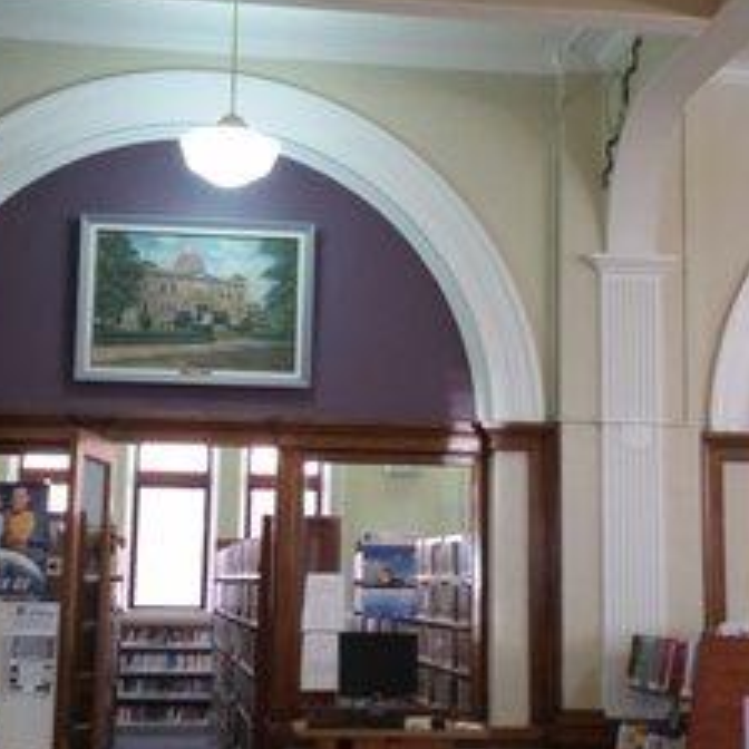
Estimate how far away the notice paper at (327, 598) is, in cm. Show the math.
Edge pixels: (324, 572), (324, 631)
Physical size ≈ 30.0 cm
Apparent size = 631 - 572 = 59 px
Focal length ≈ 1640 px
Depth = focal length * physical size / apparent size = 1640 * 30.0 / 59 = 833.9 cm
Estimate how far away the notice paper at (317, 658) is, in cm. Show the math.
Edge pixels: (319, 630), (318, 692)
Physical size ≈ 31.4 cm
Apparent size = sqrt((319 - 318)^2 + (692 - 630)^2) = 62 px
Depth = focal length * physical size / apparent size = 1640 * 31.4 / 62 = 830.6 cm
